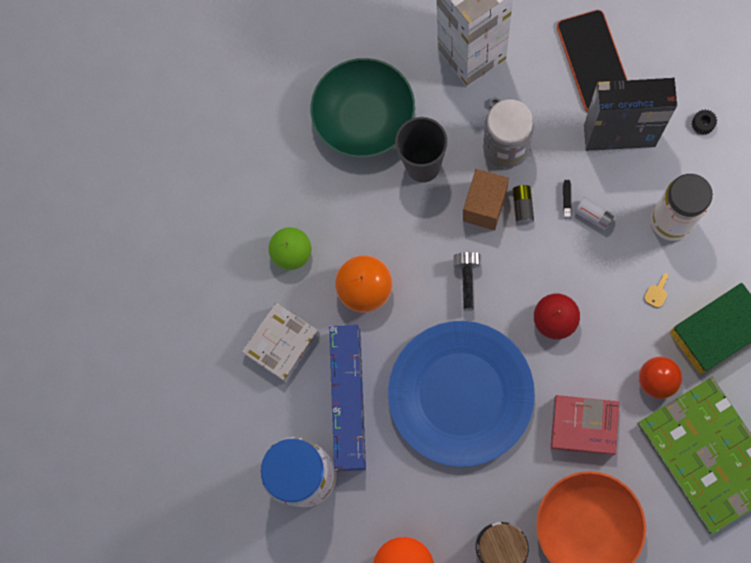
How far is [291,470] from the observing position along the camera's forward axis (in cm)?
144.7

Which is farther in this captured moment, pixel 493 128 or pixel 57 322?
pixel 57 322

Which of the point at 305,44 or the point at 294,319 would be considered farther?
the point at 305,44

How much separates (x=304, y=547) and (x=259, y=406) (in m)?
0.202

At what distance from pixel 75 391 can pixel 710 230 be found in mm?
919

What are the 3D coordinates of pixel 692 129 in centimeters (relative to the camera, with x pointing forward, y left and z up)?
(165.4, -45.2, 21.6)

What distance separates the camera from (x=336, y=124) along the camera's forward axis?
66.32 inches

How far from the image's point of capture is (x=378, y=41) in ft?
5.620

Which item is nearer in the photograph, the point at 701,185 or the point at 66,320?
the point at 701,185

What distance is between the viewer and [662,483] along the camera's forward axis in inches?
61.19

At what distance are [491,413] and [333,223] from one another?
350mm

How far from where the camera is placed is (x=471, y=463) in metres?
1.558

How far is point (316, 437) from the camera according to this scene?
62.87 inches

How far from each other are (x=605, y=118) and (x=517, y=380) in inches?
14.59

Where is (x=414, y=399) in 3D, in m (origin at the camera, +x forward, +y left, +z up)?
(1.592, -0.053, -0.162)

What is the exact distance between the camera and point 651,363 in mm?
1542

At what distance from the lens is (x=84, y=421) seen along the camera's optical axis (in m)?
1.623
